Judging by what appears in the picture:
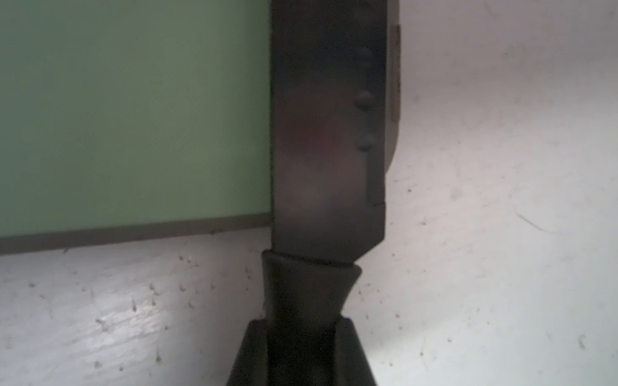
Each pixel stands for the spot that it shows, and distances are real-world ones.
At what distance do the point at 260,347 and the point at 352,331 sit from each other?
1.04 inches

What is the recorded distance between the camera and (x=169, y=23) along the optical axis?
78 mm

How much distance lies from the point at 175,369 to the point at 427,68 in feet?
0.440

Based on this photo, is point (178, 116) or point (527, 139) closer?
point (178, 116)

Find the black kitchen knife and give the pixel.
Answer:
[324,109]

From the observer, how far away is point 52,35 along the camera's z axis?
0.232 feet

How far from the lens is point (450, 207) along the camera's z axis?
4.70 inches

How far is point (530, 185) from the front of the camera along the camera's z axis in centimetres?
13.0

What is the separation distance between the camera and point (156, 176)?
0.275 ft

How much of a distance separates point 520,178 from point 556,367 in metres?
0.094

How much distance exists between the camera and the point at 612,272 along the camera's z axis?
0.153 m

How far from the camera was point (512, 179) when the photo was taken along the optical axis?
0.127m

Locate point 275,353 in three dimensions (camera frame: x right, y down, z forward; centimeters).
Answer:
(-0.9, 4.0, 7.8)

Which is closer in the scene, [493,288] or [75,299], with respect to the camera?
[75,299]

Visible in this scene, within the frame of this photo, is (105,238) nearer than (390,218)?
Yes

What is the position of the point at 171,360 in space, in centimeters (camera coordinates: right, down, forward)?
(-4.6, 5.2, 9.5)

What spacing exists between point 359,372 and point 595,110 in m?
0.154

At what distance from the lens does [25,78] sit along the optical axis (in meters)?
0.070
